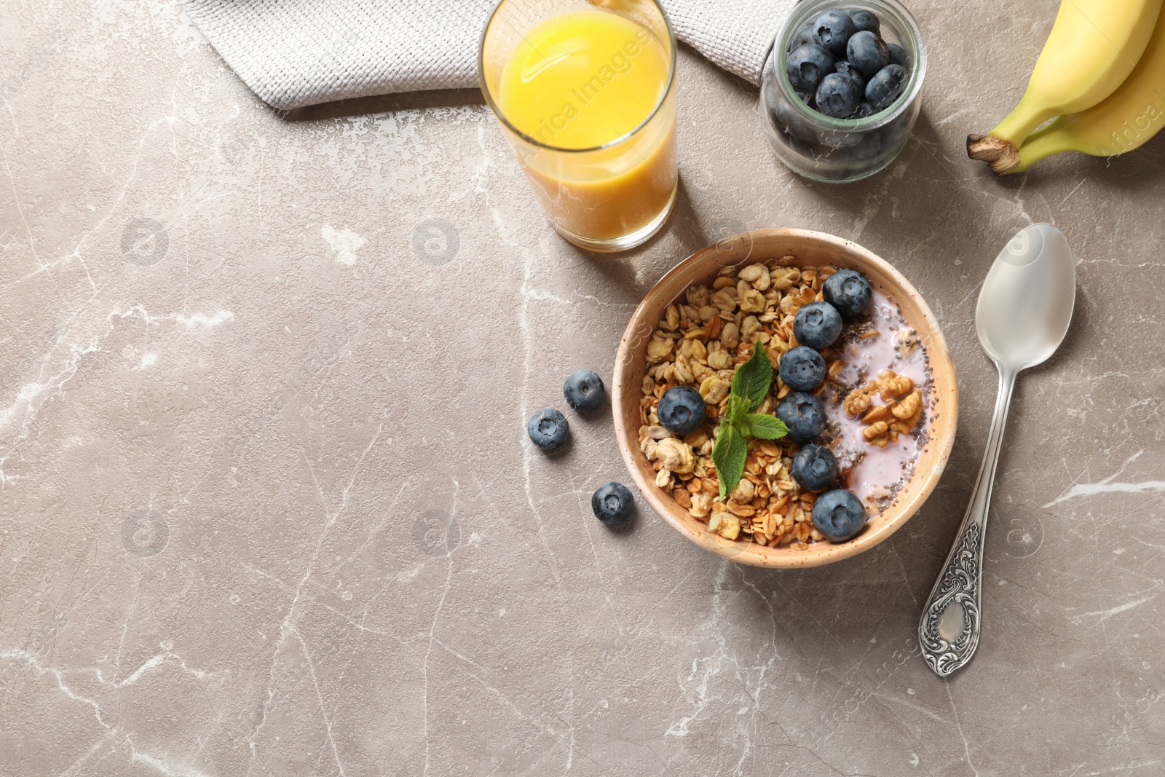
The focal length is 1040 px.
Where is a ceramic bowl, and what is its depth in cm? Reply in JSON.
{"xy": [807, 258], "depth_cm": 44.1}
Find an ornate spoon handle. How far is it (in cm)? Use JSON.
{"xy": [965, 563], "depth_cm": 45.2}
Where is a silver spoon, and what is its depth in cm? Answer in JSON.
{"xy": [1013, 346], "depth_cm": 45.5}
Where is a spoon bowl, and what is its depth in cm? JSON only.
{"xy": [1028, 298], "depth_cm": 45.2}
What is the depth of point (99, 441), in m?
0.495
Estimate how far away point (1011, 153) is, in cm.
45.2
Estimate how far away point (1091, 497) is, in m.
0.460
